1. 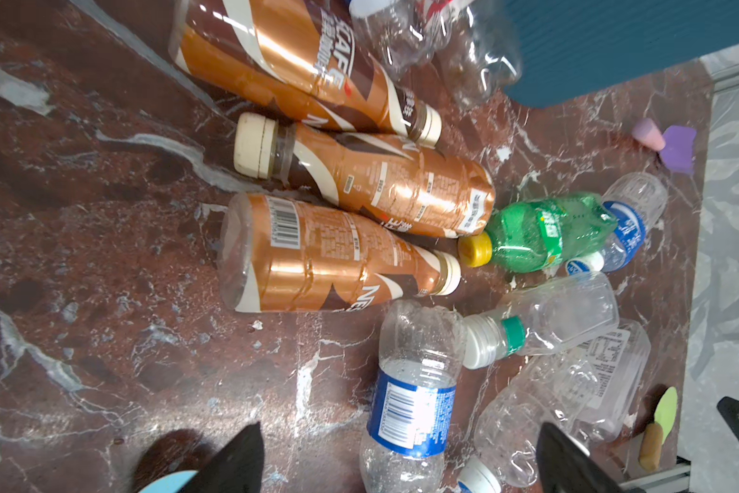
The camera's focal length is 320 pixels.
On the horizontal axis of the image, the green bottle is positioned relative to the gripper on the right.
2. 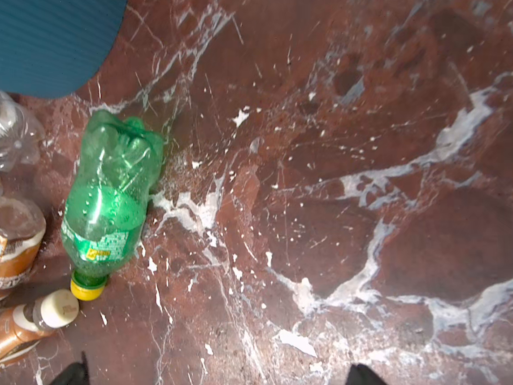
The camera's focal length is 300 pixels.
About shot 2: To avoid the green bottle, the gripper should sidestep right.
